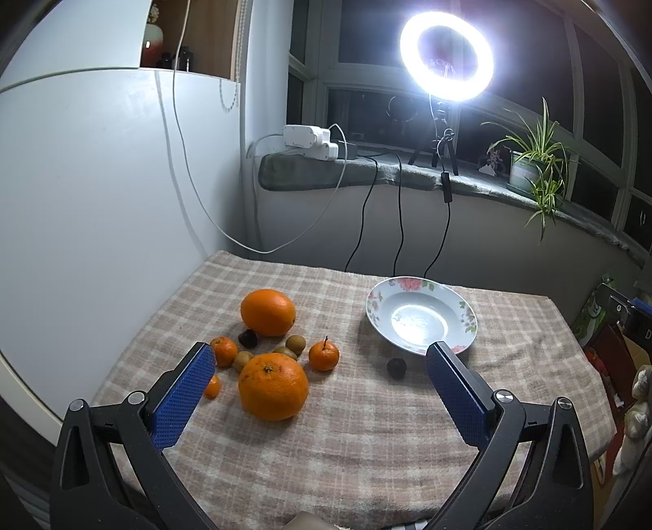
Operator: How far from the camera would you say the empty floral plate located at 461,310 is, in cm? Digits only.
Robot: 35.9
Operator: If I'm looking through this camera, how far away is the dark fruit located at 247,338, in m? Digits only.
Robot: 0.315
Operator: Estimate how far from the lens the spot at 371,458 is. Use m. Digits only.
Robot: 0.194
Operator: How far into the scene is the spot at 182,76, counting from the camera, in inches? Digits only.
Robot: 11.0
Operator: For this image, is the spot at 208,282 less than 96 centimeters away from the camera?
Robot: Yes
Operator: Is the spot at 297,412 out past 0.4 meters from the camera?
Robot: No
